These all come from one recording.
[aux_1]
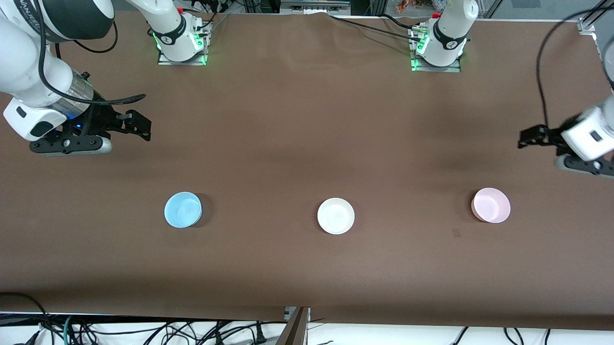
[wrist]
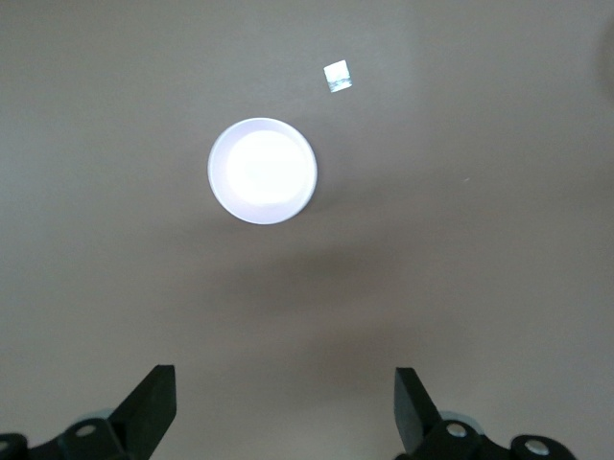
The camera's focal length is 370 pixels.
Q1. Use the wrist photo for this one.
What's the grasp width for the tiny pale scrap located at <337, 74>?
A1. 1.1 in

